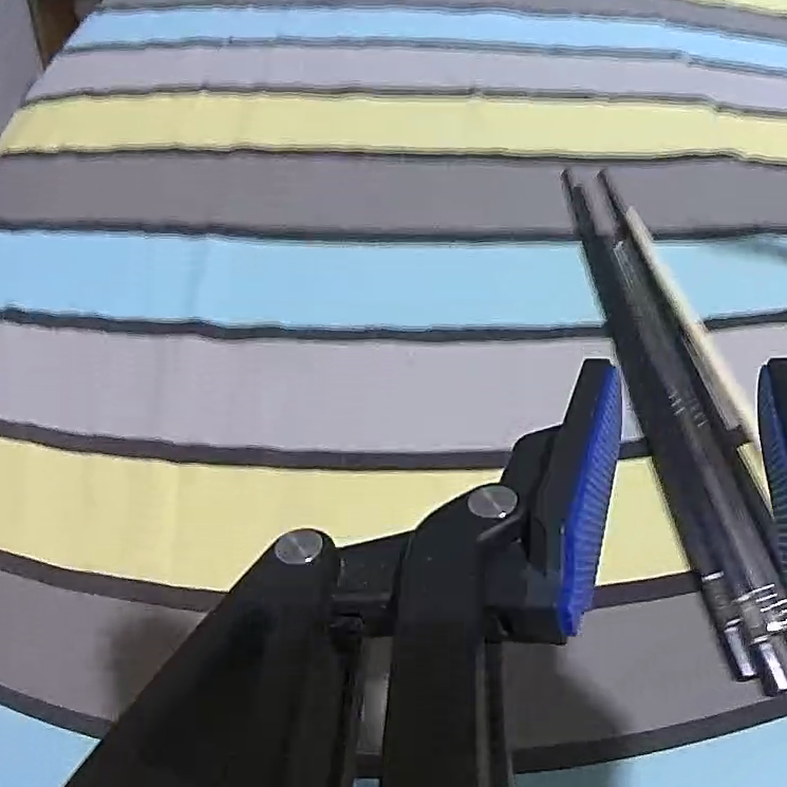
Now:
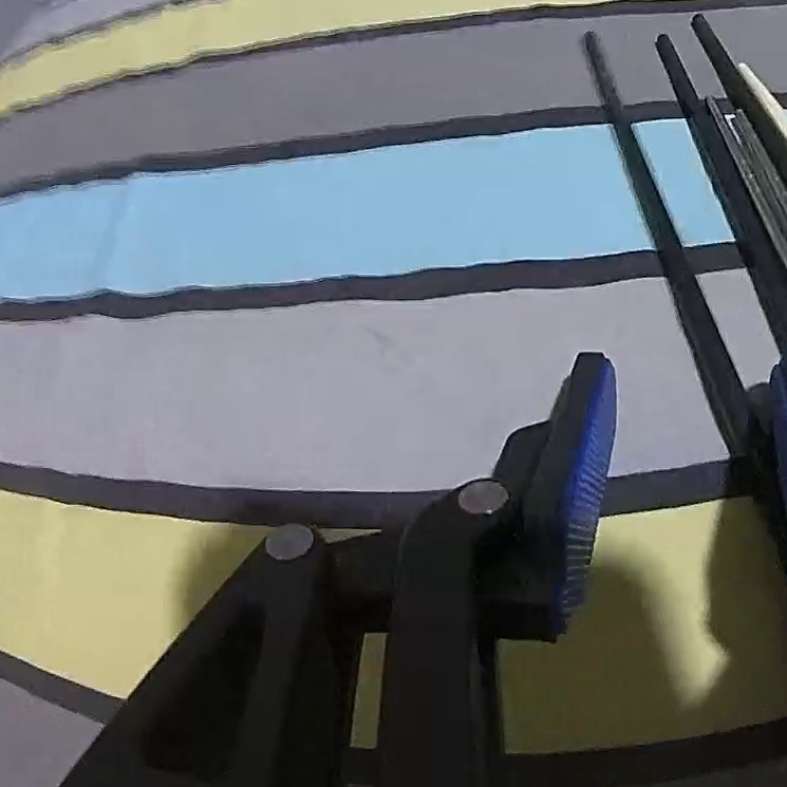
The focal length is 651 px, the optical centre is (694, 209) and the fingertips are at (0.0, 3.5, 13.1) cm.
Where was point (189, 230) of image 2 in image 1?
[260, 283]
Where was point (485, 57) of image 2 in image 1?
[460, 186]
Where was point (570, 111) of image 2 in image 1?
[518, 232]
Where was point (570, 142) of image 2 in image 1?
[518, 253]
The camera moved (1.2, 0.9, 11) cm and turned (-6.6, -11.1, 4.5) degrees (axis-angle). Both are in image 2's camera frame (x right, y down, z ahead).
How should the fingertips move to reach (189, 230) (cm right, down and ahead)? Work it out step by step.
Same point in image 1: (260, 283)
Lens distortion: too large to triangulate
Depth ~ 13.8 cm
Right of the camera ~ -13.8 cm
Down from the camera ~ 0.6 cm
From the fingertips = (right, down, depth) - fingertips = (-13.8, 0.6, 13.8) - (0.0, 3.5, 13.1) = (-13.8, -2.9, 0.7) cm
Would the fingertips close on that exact spot? no
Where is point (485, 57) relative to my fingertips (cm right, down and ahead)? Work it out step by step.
Same point in image 1: (460, 186)
Lens distortion: small
With the camera's turn undone = (460, 186) rotated by (6.6, 11.1, -4.5) degrees = (589, 126)
Disparity in x = 589 - 485 = 104 px
Pixels from centre = 589 - 694 = -105 px
Depth = (focal length * move right - pixels from centre * move ahead) / disparity = (651 * 1.2 - (-105) * 11) / 104 = (781.2 - (-1155)) / 104 = 1936.2 / 104 = 18.6 cm
Right of the camera ~ -6.4 cm
Down from the camera ~ -4.6 cm
From the fingertips = (right, down, depth) - fingertips = (-6.4, -4.6, 18.6) - (0.0, 3.5, 13.1) = (-6.4, -8.1, 5.5) cm
Would the fingertips close on that exact spot? no
